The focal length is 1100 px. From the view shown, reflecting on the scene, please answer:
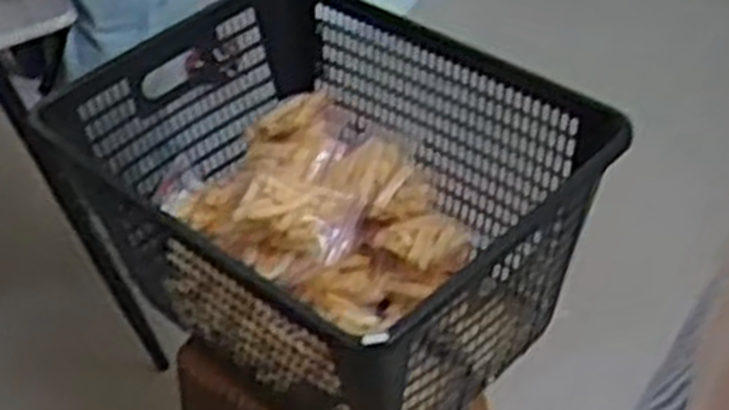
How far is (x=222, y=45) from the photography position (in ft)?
4.473

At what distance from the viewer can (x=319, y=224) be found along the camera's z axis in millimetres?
1233

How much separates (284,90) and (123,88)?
0.222 metres

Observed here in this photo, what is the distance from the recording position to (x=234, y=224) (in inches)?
49.01

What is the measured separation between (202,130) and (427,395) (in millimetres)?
429

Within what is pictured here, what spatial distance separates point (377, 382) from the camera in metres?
1.186

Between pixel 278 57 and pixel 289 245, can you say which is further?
pixel 278 57

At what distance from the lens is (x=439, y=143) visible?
1.325 m

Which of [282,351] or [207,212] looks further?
[207,212]

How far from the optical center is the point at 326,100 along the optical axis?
1.385 metres

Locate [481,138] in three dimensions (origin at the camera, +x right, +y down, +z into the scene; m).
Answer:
(0.135, -0.076, 1.272)

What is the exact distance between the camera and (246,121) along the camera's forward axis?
1.400 metres

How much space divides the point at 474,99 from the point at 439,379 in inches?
12.66

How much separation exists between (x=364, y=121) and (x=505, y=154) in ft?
0.696

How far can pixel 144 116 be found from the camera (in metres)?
1.313

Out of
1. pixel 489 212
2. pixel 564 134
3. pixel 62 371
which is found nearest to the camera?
pixel 564 134

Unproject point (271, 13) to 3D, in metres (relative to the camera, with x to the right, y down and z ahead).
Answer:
(-0.116, -0.240, 1.369)

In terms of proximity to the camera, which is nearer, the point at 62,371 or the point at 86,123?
the point at 86,123

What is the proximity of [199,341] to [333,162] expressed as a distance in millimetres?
269

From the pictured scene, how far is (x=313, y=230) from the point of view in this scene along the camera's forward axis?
1.236 m

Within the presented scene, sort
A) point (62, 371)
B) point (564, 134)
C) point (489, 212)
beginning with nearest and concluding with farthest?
point (564, 134), point (489, 212), point (62, 371)

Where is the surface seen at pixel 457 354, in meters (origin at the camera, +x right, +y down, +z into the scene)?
(0.104, 0.167, 1.235)

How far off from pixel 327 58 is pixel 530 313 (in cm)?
40.9
